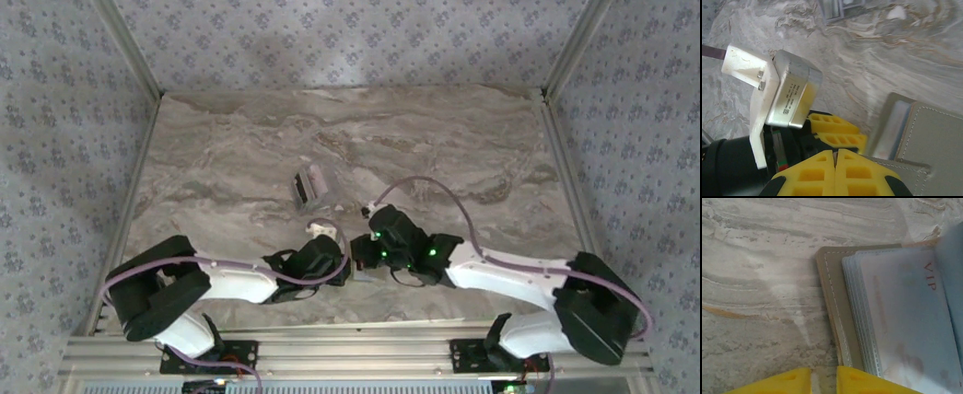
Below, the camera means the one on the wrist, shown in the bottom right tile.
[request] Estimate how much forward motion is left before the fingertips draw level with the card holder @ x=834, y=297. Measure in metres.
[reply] 0.023 m.
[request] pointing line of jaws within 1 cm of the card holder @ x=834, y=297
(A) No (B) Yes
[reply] A
